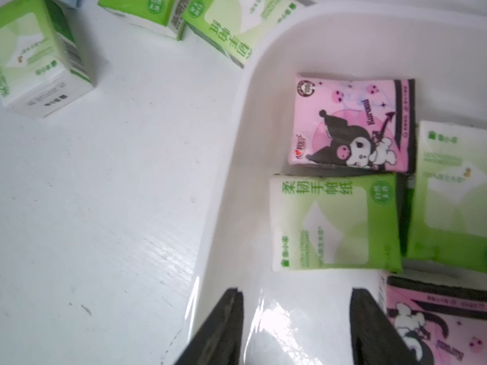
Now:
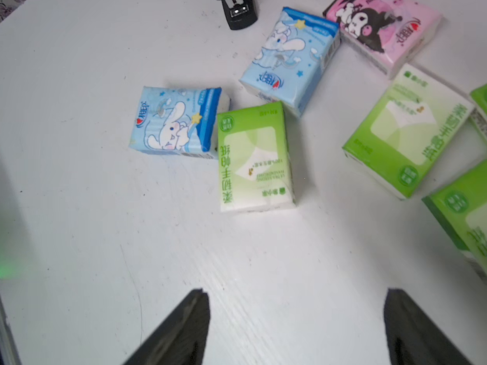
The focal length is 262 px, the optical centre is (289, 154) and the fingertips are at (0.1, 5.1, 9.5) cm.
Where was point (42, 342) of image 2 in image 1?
out of view
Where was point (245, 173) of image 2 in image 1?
[15, 62]
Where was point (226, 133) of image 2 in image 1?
out of view
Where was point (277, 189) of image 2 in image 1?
[49, 64]
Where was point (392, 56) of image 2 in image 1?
out of view
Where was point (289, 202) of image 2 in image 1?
[72, 75]
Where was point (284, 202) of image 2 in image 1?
[61, 73]
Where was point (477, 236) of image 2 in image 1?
[215, 27]
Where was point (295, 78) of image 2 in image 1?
out of view
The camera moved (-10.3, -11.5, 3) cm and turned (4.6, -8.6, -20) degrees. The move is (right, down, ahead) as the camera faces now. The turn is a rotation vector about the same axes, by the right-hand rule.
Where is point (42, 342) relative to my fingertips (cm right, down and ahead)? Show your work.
In image 1: out of view, so can't triangulate
Estimated depth ≈ 21.6 cm
Right of the camera ≈ -20.5 cm
Down from the camera ≈ 14.5 cm
Offset = (right, down, depth) - fingertips = (-20.5, 14.5, 21.6) - (0.1, 5.1, 9.5) = (-20.6, 9.4, 12.1) cm
Would the fingertips close on that exact spot? no
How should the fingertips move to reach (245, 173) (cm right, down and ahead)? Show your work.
In image 1: (15, 62)
Lens distortion: small
Corrected for the turn = (15, 62) rotated by (-4.6, 8.6, 20) degrees = (129, 26)
Disparity in y = 26 - 173 = -147 px
Pixels from centre = 26 - 154 = -128 px
Depth = (focal length · move down - pixels from centre · move ahead) / disparity = (262 · (-11.5) - (-128) · 3) / (-147) = (-3013 - (-384)) / (-147) = -2629 / (-147) = 17.9 cm
Right of the camera = (x - centre x) · depth / focal length = (245 - 289) · 17.9 / 262 = -3.0 cm
Down from the camera = (y - centre y) · depth / focal length = (173 - 154) · 17.9 / 262 = 1.3 cm
Offset = (right, down, depth) - fingertips = (-3.0, 1.3, 17.9) - (0.1, 5.1, 9.5) = (-3.1, -3.8, 8.4) cm
Would the fingertips close on that exact spot? no
